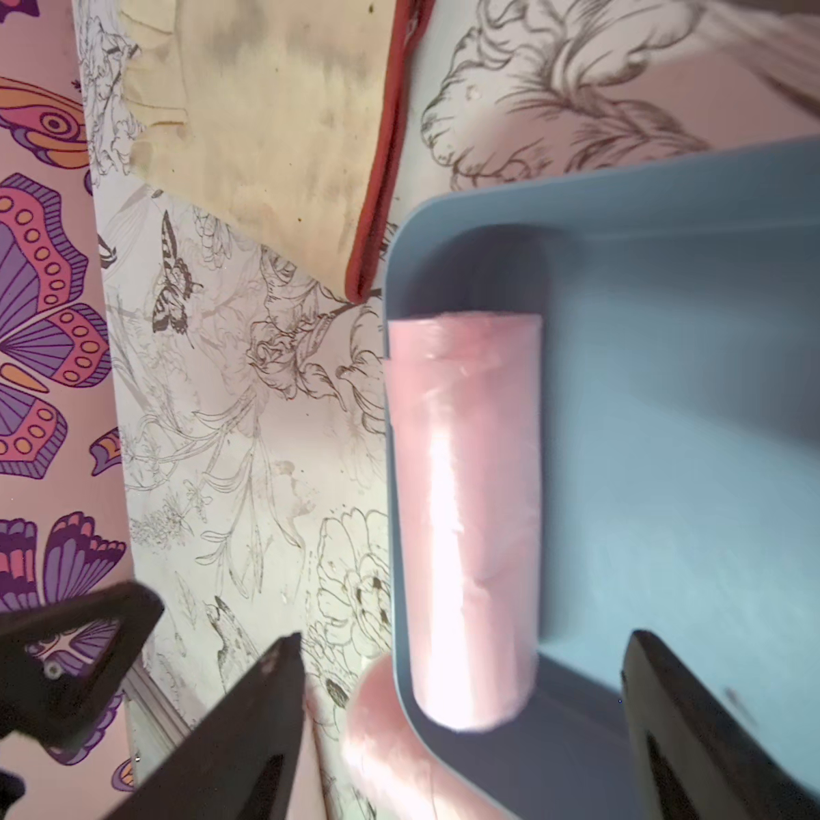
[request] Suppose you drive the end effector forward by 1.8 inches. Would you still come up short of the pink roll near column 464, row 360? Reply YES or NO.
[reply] YES
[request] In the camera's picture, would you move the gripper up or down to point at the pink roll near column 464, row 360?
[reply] Up
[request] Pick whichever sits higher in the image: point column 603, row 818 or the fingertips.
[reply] The fingertips
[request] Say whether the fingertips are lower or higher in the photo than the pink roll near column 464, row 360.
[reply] Lower
